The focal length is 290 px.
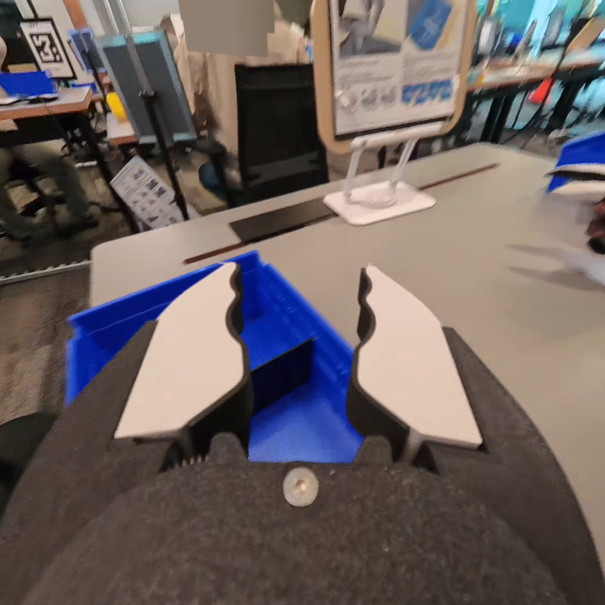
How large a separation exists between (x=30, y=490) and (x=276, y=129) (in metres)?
1.429

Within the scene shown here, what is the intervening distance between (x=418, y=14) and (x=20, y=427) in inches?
62.66

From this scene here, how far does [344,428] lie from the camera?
11.96 inches

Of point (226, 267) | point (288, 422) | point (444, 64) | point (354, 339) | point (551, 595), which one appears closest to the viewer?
point (551, 595)

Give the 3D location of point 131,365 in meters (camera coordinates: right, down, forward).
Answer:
(-0.044, 0.016, 0.076)

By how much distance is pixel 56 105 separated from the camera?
120.2cm

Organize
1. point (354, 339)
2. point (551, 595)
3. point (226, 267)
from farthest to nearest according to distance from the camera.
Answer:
point (354, 339), point (226, 267), point (551, 595)

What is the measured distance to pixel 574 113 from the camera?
3638 mm

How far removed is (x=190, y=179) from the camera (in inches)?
113.06

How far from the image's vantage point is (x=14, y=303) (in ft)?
5.328

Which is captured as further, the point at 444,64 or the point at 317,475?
the point at 444,64

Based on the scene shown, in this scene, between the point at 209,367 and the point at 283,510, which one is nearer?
the point at 283,510

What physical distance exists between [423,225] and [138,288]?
22.00 inches

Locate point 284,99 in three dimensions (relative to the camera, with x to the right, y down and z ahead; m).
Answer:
(-0.073, -0.847, 1.160)

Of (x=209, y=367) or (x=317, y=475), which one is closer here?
(x=317, y=475)

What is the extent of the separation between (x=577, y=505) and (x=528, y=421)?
0.053 feet

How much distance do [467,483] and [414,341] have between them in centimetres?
3.7

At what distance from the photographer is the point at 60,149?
1.892 m

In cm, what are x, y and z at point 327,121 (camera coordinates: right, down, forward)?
(4.3, -31.5, 48.5)

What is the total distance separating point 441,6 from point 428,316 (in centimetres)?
66.6

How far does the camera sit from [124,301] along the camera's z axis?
1.039 ft

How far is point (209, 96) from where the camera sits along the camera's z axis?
4.039ft

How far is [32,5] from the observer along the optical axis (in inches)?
138.01
